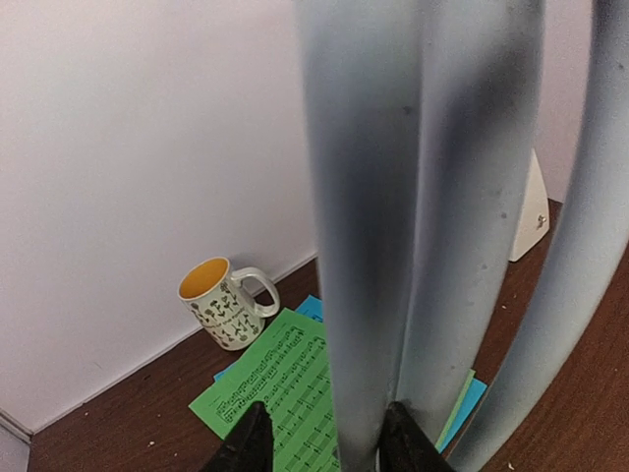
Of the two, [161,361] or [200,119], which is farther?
[161,361]

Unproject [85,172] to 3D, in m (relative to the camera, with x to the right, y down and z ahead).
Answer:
(-0.359, -0.111, 0.405)

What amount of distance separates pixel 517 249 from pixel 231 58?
1.661 feet

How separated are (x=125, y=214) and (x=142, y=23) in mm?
298

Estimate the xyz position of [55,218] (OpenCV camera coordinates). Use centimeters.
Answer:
(-42.0, -4.2, 40.1)

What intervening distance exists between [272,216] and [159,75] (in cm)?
30.2

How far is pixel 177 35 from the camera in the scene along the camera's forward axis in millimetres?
395

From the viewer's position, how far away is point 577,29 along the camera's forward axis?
316mm

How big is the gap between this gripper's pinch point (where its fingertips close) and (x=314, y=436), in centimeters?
27.6

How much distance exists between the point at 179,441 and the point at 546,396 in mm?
444

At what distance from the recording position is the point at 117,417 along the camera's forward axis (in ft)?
1.408

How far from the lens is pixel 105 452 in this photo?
1.220ft

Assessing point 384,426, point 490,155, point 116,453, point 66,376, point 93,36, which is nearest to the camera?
point 490,155

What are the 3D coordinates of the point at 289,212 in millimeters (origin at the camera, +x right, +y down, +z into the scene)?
(-60, -58, 578)

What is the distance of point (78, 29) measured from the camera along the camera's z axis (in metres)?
0.320

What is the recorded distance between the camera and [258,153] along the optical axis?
0.520 metres

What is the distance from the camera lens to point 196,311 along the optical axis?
0.421 metres

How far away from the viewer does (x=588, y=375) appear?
0.248m

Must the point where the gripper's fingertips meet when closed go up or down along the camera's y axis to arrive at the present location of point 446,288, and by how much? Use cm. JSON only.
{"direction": "up", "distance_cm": 4.2}

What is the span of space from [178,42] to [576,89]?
2.045ft

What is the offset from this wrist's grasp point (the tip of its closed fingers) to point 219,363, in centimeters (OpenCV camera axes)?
(-15.8, 12.5, 37.2)

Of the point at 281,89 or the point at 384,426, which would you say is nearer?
the point at 384,426

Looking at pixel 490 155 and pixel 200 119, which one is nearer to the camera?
pixel 490 155

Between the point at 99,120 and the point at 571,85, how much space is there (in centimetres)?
73.2

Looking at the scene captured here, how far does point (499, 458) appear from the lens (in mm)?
230

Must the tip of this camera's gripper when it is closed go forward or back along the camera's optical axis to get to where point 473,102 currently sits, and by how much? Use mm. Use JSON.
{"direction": "back", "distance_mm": 34}

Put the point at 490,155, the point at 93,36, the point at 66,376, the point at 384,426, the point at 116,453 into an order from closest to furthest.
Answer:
the point at 490,155 < the point at 384,426 < the point at 93,36 < the point at 116,453 < the point at 66,376
